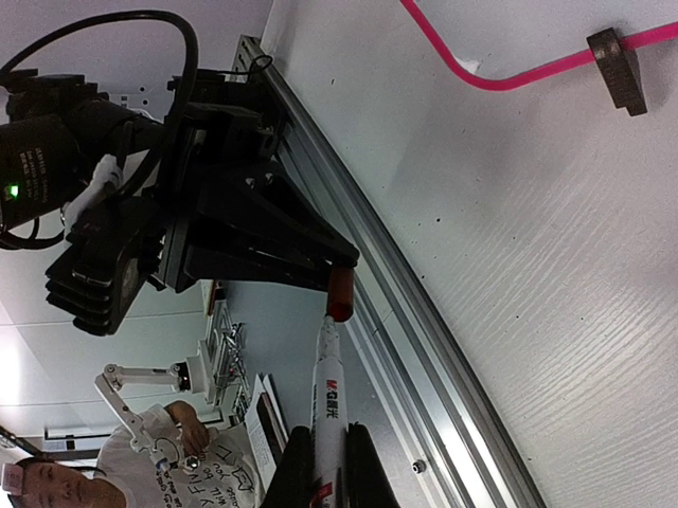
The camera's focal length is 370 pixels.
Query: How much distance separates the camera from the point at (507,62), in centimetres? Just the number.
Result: 13.5
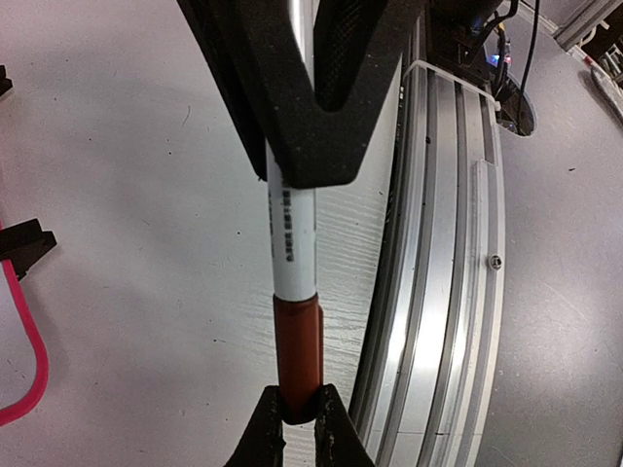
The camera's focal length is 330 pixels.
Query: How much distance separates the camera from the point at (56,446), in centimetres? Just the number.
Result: 12.8
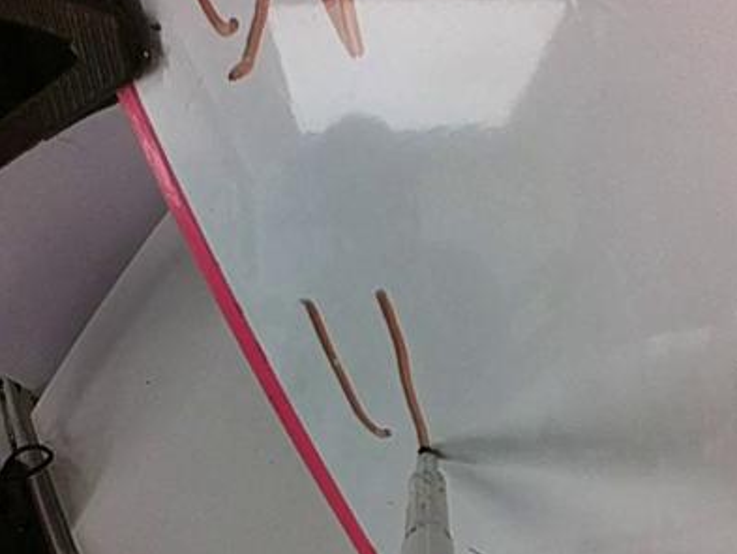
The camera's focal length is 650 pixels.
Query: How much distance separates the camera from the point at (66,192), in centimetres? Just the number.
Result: 53.7
